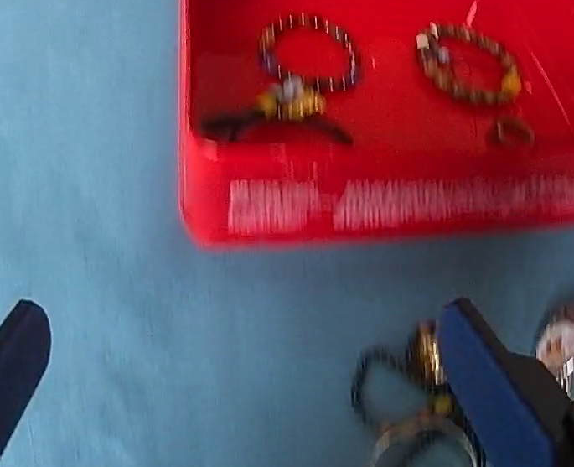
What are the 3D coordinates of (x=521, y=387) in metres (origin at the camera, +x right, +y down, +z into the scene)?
(0.041, 0.028, 0.082)

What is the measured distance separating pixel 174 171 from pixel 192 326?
77mm

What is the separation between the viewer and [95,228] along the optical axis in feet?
0.715

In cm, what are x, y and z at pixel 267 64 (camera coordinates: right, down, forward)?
(-1.0, -9.4, 27.8)

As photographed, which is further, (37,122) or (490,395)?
(37,122)

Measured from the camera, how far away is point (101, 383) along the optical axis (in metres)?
0.185

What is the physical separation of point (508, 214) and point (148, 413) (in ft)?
0.596

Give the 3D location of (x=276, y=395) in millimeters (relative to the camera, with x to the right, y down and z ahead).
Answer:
(-3, 64, 196)

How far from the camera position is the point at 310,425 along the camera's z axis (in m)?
0.191

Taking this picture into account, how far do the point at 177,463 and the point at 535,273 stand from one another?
19.0 centimetres

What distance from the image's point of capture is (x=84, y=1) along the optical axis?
29.1cm

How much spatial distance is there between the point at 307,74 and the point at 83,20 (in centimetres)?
14.4

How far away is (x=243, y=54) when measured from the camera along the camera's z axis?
283 mm

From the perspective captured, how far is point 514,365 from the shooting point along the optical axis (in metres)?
0.088

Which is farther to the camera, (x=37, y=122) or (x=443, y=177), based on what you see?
(x=37, y=122)

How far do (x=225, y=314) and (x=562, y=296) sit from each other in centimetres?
16.9

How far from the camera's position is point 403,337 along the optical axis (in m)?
0.216

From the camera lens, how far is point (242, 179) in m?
0.180

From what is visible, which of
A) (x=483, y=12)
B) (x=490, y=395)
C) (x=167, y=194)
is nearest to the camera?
(x=490, y=395)

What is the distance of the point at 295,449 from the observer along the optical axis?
0.185 meters

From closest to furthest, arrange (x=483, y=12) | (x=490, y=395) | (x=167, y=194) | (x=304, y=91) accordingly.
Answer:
(x=490, y=395) → (x=167, y=194) → (x=304, y=91) → (x=483, y=12)

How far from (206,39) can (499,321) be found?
0.222m

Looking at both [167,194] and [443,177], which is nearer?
[443,177]
